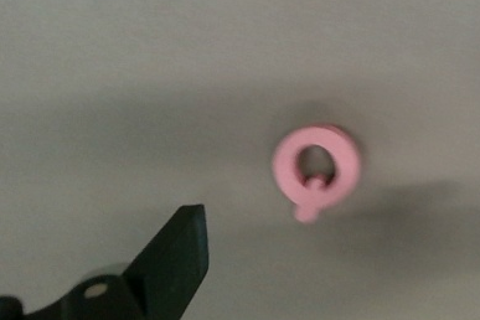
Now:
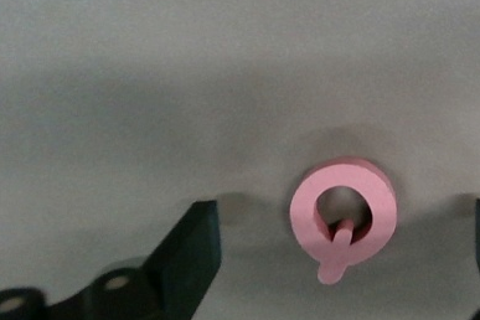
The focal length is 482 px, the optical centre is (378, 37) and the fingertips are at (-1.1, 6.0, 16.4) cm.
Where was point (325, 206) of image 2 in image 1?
[303, 162]
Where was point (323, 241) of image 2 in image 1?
[300, 188]
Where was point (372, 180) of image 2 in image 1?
[340, 142]
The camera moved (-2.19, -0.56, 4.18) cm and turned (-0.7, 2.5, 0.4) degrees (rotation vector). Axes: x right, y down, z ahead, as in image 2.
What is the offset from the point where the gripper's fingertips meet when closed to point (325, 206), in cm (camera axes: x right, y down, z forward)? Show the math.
Match in image 1: (303, 162)
Lens distortion: small
With the camera's turn undone = (303, 162) rotated by (0.7, -2.5, -0.4) degrees = (282, 157)
Shift in y = 157 − 206 = -49 px
Pixels from centre = 157 − 37 = 120 px
Depth = (focal length × move down − pixels from centre × move ahead) / shift = (482 × (-0.56) − 120 × 4.18) / (-49) = (-269.92 − 501.6) / (-49) = -771.52 / (-49) = 15.7 cm
Right of the camera = (x − centre x) × depth / focal length = (325 − 378) × 15.7 / 482 = -1.7 cm
Down from the camera = (y − centre y) × depth / focal length = (206 − 37) × 15.7 / 482 = 5.5 cm
From the fingertips = (right, down, depth) − fingertips = (-1.7, 5.5, 15.7) − (-1.1, 6.0, 16.4) = (-0.6, -0.5, -0.7) cm
Is that point where the fingertips would close? yes
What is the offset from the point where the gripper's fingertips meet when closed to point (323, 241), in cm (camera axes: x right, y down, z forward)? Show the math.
Match in image 1: (300, 188)
Lens distortion: small
With the camera's turn undone = (300, 188) rotated by (0.7, -2.5, -0.4) degrees = (280, 183)
Shift in y = 183 − 241 = -58 px
Pixels from centre = 183 − 37 = 146 px
Depth = (focal length × move down − pixels from centre × move ahead) / shift = (482 × (-0.56) − 146 × 4.18) / (-58) = (-269.92 − 610.28) / (-58) = -880.2 / (-58) = 15.2 cm
Right of the camera = (x − centre x) × depth / focal length = (323 − 378) × 15.2 / 482 = -1.7 cm
Down from the camera = (y − centre y) × depth / focal length = (241 − 37) × 15.2 / 482 = 6.4 cm
From the fingertips = (right, down, depth) − fingertips = (-1.7, 6.4, 15.2) − (-1.1, 6.0, 16.4) = (-0.6, 0.4, -1.2) cm
Is that point where the fingertips would close? yes
